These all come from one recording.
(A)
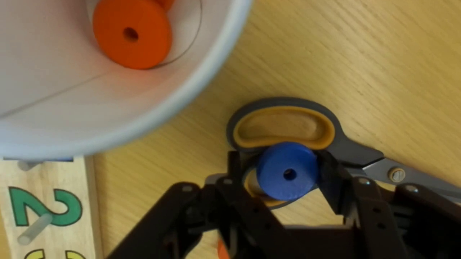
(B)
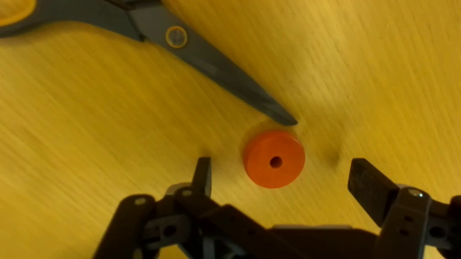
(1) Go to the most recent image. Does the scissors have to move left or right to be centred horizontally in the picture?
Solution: right
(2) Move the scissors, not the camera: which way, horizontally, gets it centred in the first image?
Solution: left
